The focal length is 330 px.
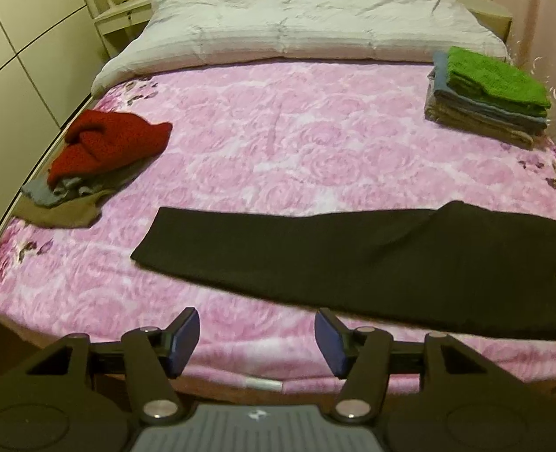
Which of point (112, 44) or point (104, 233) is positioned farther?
point (112, 44)

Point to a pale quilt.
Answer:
(299, 12)

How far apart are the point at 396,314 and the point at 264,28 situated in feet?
3.137

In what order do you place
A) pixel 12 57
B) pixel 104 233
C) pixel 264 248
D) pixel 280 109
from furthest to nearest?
pixel 12 57 → pixel 280 109 → pixel 104 233 → pixel 264 248

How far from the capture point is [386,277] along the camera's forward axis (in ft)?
1.557

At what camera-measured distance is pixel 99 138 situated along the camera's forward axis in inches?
25.86

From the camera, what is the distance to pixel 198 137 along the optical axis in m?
0.794

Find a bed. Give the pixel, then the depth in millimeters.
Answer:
(308, 148), 720 millimeters

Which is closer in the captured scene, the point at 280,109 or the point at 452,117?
the point at 452,117

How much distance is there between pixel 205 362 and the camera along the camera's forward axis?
43.5 centimetres

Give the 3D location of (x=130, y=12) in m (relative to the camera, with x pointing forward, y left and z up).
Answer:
(1.637, 0.925, 1.400)

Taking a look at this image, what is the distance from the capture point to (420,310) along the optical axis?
1.404 ft

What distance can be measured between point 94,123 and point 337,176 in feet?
1.851

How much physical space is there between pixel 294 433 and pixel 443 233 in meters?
0.523

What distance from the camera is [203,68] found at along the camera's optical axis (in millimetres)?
1050

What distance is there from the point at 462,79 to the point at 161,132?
29.66 inches

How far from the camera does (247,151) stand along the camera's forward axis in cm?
73.6

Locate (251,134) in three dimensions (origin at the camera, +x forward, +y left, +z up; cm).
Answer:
(77.3, 6.2, 22.3)

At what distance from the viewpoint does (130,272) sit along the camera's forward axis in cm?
54.7
